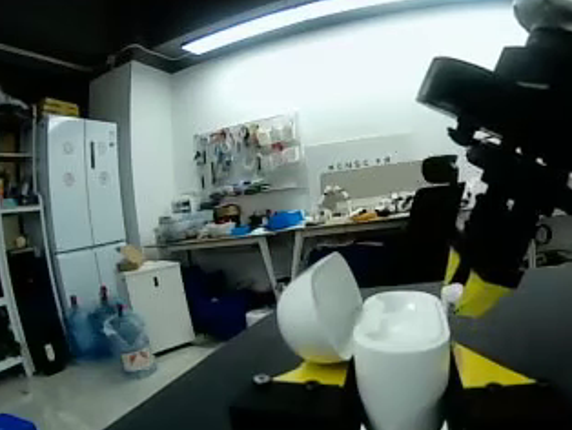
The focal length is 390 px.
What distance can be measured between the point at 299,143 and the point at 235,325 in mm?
1620

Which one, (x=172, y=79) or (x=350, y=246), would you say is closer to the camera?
(x=350, y=246)

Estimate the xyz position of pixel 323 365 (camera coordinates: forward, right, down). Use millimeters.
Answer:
(105, 9, 43)

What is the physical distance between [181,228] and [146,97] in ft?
4.727

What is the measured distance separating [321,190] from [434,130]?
1074 mm

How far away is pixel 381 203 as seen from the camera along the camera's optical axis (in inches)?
116.56

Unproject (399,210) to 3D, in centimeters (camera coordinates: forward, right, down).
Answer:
(261.3, 79.6, -3.1)

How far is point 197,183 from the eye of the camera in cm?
382.9

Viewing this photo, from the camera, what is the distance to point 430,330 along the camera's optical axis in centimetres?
9.2

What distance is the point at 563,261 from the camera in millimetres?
2163

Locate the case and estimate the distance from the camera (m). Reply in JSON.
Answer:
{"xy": [401, 345], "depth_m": 0.089}

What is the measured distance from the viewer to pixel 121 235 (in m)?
3.350

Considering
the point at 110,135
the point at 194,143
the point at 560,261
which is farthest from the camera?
the point at 194,143

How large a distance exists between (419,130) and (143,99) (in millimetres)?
2710

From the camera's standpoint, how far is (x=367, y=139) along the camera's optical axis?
3.114 m

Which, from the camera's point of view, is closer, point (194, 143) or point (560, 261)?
point (560, 261)

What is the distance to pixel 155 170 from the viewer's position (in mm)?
3718

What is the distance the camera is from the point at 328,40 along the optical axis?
3.272 meters
